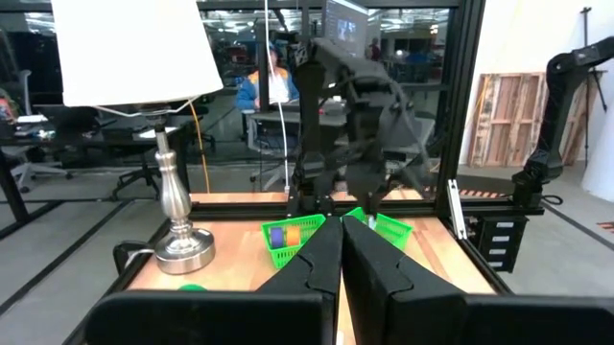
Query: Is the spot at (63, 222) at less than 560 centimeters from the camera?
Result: Yes.
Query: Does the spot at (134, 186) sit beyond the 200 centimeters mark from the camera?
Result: Yes.
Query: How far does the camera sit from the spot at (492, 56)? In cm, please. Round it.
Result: Estimated at 334 centimeters.
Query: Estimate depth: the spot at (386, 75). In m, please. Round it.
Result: 0.51 meters.
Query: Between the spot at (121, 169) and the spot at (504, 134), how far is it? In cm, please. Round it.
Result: Roughly 444 centimeters in a straight line.
